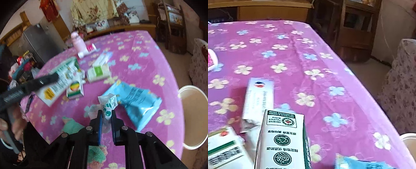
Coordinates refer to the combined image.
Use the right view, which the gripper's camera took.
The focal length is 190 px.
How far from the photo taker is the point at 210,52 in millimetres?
356

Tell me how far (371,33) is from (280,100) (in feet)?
4.545

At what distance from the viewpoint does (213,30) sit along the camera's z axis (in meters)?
0.583

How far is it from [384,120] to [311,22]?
1548 millimetres

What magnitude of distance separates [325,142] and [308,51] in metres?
0.318

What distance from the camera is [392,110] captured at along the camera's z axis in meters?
1.021

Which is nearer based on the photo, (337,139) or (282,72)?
(337,139)

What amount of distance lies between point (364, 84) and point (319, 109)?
3.494 ft

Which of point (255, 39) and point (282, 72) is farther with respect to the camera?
point (255, 39)

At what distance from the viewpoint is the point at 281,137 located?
4.86 inches

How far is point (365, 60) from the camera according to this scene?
161.9cm

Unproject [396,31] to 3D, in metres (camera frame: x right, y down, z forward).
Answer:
(0.759, -0.517, 1.566)

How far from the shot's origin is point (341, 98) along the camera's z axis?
1.296 feet

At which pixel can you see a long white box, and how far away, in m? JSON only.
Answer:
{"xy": [258, 102], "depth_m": 0.302}

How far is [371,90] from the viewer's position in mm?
1317

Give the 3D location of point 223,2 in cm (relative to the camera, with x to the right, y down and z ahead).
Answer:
(-58.4, -62.6, 116.7)

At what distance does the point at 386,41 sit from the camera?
1620 mm

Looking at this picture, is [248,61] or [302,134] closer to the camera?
[302,134]
